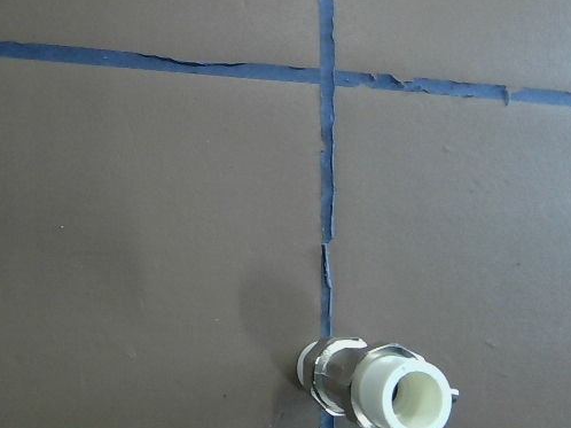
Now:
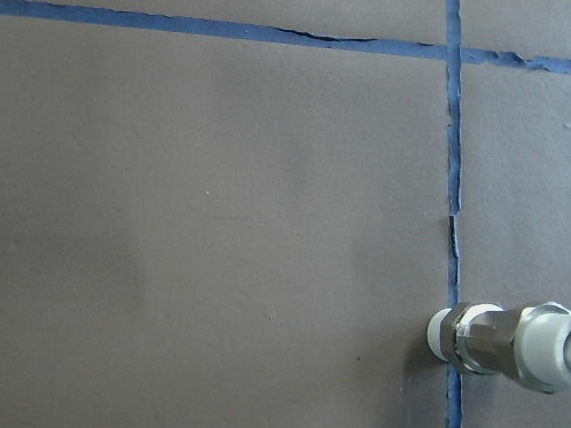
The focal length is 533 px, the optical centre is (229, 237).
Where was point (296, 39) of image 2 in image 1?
[158, 65]
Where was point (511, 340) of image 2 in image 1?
[349, 384]
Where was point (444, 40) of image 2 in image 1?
[317, 63]
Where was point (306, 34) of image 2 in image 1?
[169, 60]
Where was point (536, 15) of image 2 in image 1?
[414, 35]
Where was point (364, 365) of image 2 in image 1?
[230, 403]
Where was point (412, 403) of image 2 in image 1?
out of view
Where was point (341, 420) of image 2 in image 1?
out of view
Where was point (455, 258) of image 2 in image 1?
[328, 288]
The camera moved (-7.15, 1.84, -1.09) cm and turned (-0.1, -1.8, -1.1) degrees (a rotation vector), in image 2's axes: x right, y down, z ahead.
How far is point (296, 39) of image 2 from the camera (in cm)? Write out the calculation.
Match in image 1: (158, 65)
Lens distortion: small
With the camera's turn undone = (158, 65) rotated by (0.1, 1.8, 1.1) degrees = (178, 63)
Shift in x = 178 - 296 = -118 px
Pixels from centre = 178 - 229 = -51 px
Depth = (focal length × move right - pixels from centre × move ahead) / shift = (533 × (-7.15) - (-51) × (-1.09)) / (-118) = (-3810.95 - 55.59) / (-118) = -3866.54 / (-118) = 32.8 cm
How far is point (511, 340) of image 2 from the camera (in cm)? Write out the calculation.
Match in image 1: (349, 384)
Lens distortion: small
With the camera's turn undone = (349, 384) rotated by (0.1, 1.8, 1.1) degrees = (364, 387)
Shift in x = 364 - 511 = -147 px
Pixels from centre = 364 - 229 = 135 px
Depth = (focal length × move right - pixels from centre × move ahead) / shift = (533 × (-7.15) - 135 × (-1.09)) / (-147) = (-3810.95 - (-147.15)) / (-147) = -3663.8 / (-147) = 24.9 cm
